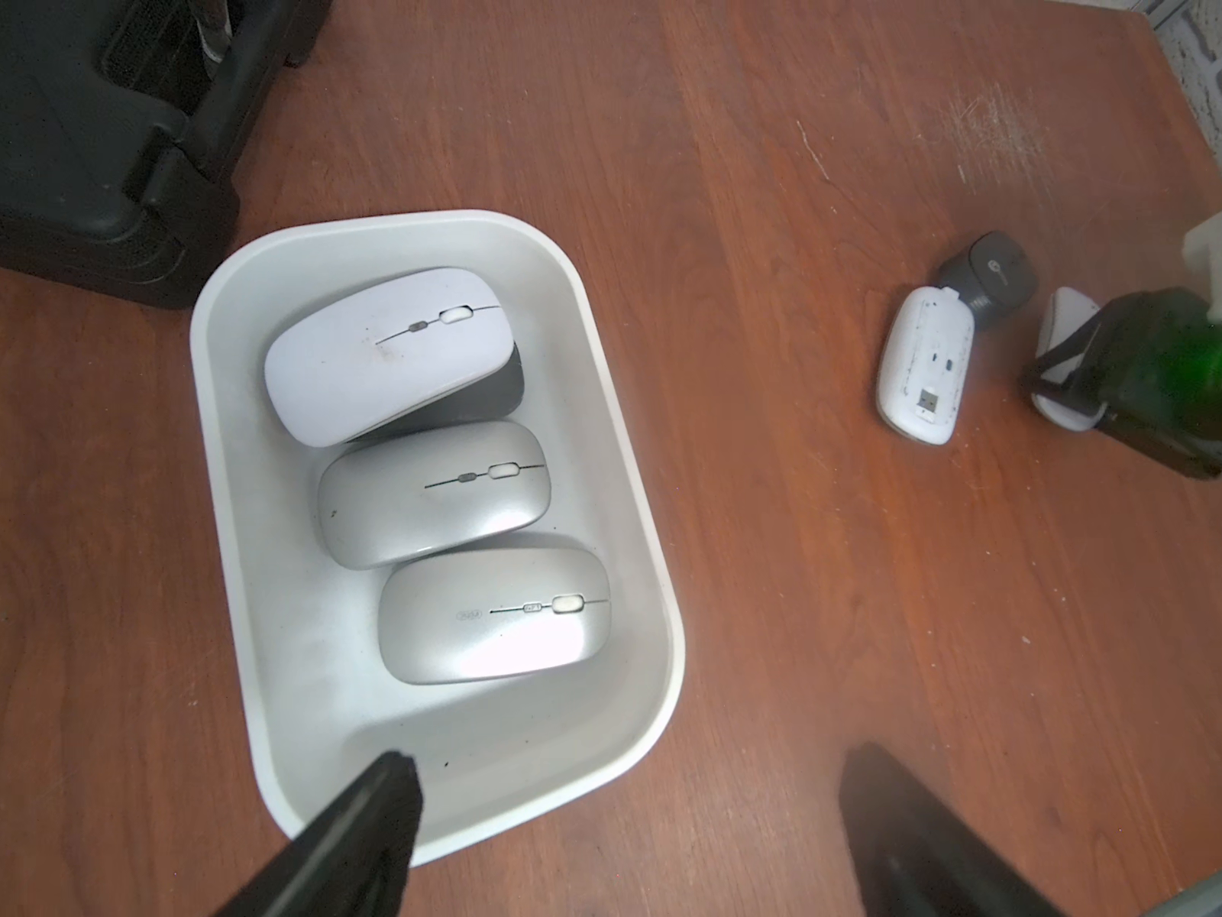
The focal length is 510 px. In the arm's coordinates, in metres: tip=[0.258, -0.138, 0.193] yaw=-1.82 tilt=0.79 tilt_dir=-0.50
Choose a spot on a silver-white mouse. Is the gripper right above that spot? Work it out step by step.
Silver-white mouse: pixel (496, 613)
Going straight down, the gripper lands at: (553, 680)
Offset right in the picture: about -0.029 m
Offset up in the picture: about 0.031 m
Picture right, in the arm's axes = (cos(yaw), sin(yaw)) = (cos(-1.82), sin(-1.82)) = (-0.247, -0.969)
Picture up, in the arm's axes = (-sin(yaw), cos(yaw)) = (0.969, -0.247)
Move = offset right * picture right + offset up * picture up = -0.029 * (-0.247, -0.969) + 0.031 * (0.969, -0.247) = (0.037, 0.020) m
New position = tip + move = (0.258, -0.138) + (0.037, 0.020) = (0.295, -0.118) m
Distance to move = sqrt(0.037^2 + 0.020^2) = 0.042 m
Lined up (within 0.02 m)? 0.042 >= 0.02, so no
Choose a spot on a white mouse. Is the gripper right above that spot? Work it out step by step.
White mouse: pixel (415, 335)
Going straight down, the gripper lands at: (553, 680)
Offset right in the picture: about -0.074 m
Offset up in the picture: about 0.145 m
Picture right, in the arm's axes = (cos(yaw), sin(yaw)) = (cos(-1.82), sin(-1.82)) = (-0.247, -0.969)
Picture up, in the arm's axes = (-sin(yaw), cos(yaw)) = (0.969, -0.247)
Move = offset right * picture right + offset up * picture up = -0.074 * (-0.247, -0.969) + 0.145 * (0.969, -0.247) = (0.159, 0.036) m
New position = tip + move = (0.258, -0.138) + (0.159, 0.036) = (0.417, -0.102) m
Distance to move = sqrt(0.159^2 + 0.036^2) = 0.163 m
Lined up (within 0.02 m)? 0.163 >= 0.02, so no
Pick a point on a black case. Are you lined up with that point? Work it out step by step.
Black case: pixel (79, 131)
Going straight down, the gripper lands at: (553, 680)
Offset right in the picture: about -0.209 m
Offset up in the picture: about 0.211 m
Picture right, in the arm's axes = (cos(yaw), sin(yaw)) = (cos(-1.82), sin(-1.82)) = (-0.247, -0.969)
Picture up, in the arm's axes = (-sin(yaw), cos(yaw)) = (0.969, -0.247)
Move = offset right * picture right + offset up * picture up = -0.209 * (-0.247, -0.969) + 0.211 * (0.969, -0.247) = (0.256, 0.150) m
New position = tip + move = (0.258, -0.138) + (0.256, 0.150) = (0.514, 0.012) m
Distance to move = sqrt(0.256^2 + 0.150^2) = 0.297 m
Lined up (within 0.02 m)? 0.297 >= 0.02, so no
